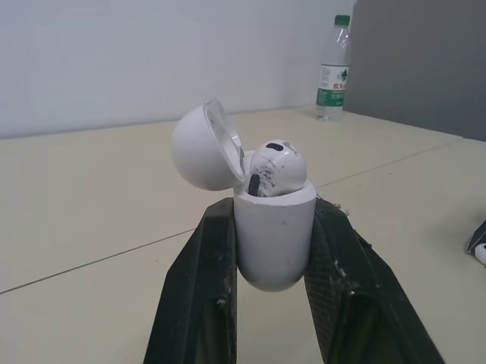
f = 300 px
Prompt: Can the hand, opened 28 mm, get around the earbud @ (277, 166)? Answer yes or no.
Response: Yes

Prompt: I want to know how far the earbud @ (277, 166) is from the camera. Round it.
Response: Roughly 7 cm

